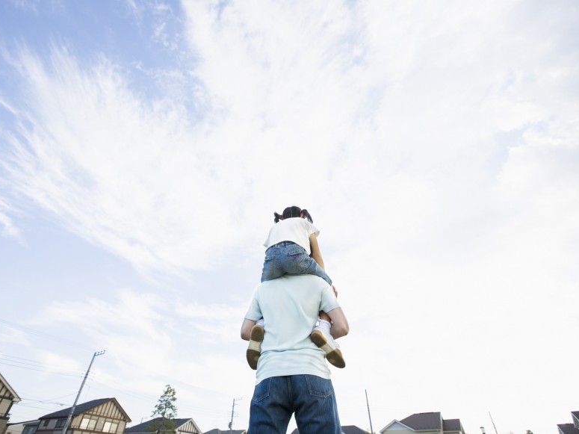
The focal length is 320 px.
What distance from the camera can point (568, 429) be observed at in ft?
191

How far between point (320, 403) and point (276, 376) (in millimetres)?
281

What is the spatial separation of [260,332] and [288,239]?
0.83 meters

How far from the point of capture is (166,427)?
3095 centimetres

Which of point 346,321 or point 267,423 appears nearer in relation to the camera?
point 267,423

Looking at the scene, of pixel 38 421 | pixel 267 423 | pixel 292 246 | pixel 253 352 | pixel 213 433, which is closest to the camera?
pixel 267 423

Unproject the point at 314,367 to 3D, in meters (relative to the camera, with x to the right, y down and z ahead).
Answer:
(0.15, 0.91, 1.88)

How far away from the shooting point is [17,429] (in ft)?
138

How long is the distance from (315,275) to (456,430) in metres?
58.1

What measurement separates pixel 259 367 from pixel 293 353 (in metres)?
0.25

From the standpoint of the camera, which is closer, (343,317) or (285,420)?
(285,420)

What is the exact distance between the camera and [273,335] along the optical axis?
83.4 inches

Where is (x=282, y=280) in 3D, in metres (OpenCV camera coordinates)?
(-0.06, 0.51, 2.45)

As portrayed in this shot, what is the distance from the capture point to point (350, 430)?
52.6 metres

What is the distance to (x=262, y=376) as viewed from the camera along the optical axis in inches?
74.7

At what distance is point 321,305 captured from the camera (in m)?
2.31

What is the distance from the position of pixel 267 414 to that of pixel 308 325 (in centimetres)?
58

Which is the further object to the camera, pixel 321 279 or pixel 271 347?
pixel 321 279

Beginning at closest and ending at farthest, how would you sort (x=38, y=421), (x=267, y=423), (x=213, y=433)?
1. (x=267, y=423)
2. (x=38, y=421)
3. (x=213, y=433)

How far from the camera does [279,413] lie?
1.78m

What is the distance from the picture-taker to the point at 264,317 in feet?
7.51

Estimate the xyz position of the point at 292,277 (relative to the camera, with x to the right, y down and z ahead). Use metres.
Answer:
(0.02, 0.49, 2.44)

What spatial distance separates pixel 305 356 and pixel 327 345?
17 centimetres
